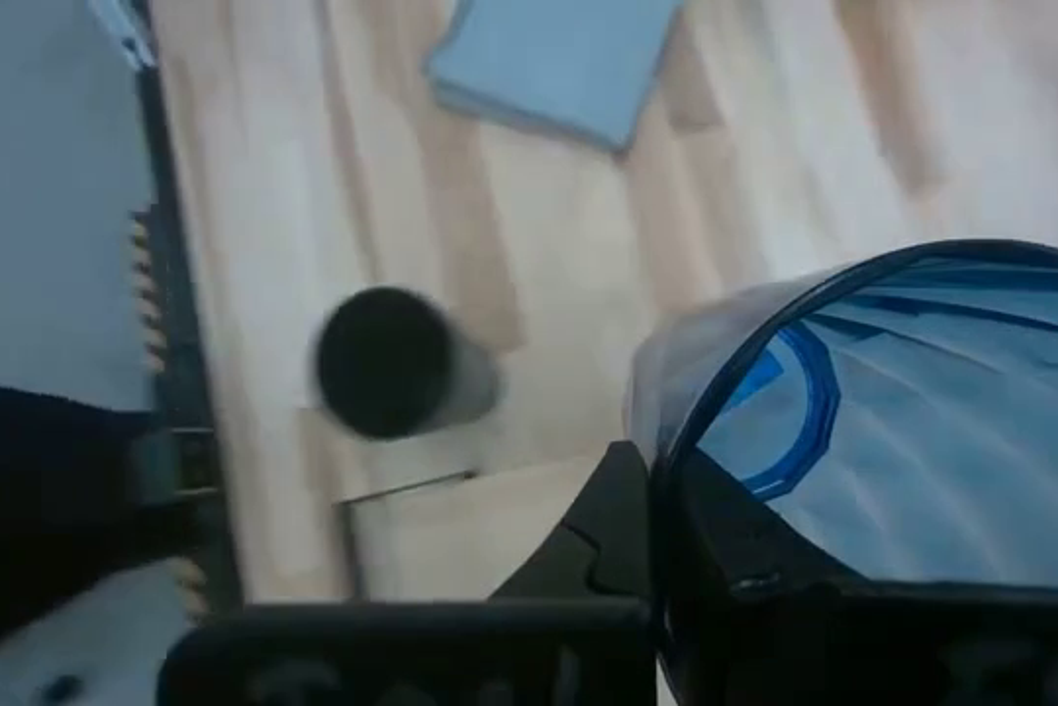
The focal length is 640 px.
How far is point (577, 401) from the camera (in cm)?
42.8
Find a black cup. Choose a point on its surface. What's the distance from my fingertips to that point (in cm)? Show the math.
Where the fingertips would meet: pixel (639, 466), depth ≈ 10.9 cm
Black cup: pixel (406, 373), depth ≈ 30.8 cm
Forward = object depth - fingertip depth = 30.8 - 10.9 = 19.9 cm
Right of the fingertips ≈ -9.3 cm
Down from the fingertips ≈ -1.1 cm
Straight-line distance = √(forward² + right² + down²) = √(19.9² + (-9.3)² + (-1.1)²) = 22.0 cm
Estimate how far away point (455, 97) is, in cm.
44.8
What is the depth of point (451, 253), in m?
0.45
